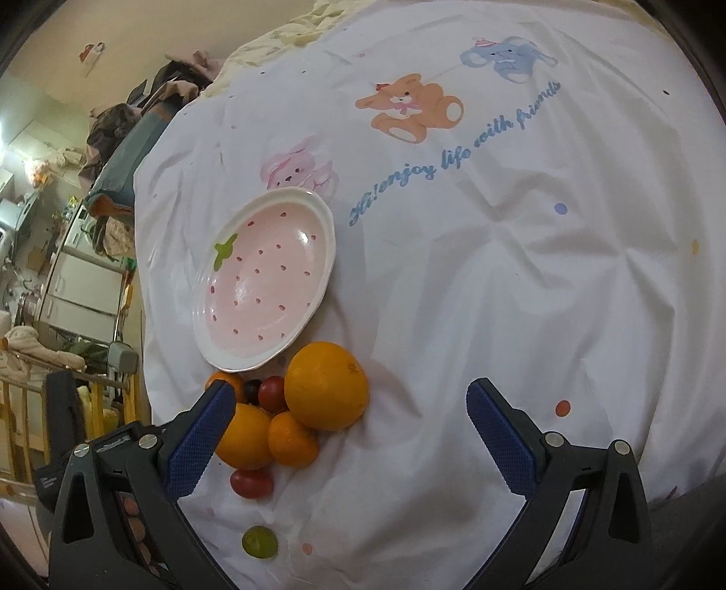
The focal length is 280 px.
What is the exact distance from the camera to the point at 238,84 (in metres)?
0.46

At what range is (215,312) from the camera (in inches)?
11.58

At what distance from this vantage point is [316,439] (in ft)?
0.64

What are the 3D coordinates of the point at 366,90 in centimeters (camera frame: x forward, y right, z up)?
(29.1, 1.9, 27.8)

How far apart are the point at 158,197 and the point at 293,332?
469 millimetres

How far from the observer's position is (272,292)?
27.4 centimetres

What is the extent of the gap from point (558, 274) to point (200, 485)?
372mm

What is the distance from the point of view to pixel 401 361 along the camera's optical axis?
179 mm

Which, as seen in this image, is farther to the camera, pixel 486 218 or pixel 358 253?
pixel 358 253

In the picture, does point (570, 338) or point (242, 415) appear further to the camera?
point (242, 415)

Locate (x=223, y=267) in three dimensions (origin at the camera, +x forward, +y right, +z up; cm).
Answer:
(31.4, -15.7, 4.2)

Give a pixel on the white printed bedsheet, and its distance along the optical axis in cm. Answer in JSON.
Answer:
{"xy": [499, 272], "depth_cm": 17.1}

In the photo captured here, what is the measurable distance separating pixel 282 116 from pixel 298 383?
411mm

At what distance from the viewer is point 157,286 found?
34.9cm

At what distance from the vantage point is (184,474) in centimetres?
6.2

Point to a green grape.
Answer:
(260, 541)

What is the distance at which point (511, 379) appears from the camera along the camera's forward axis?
0.466 feet

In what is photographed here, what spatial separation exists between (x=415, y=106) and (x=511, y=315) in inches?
9.50

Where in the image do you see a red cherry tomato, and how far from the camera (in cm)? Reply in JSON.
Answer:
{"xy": [252, 484], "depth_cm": 18.9}

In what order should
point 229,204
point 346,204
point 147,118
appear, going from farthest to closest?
1. point 147,118
2. point 229,204
3. point 346,204

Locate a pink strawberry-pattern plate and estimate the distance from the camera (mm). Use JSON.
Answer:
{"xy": [268, 277], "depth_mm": 284}
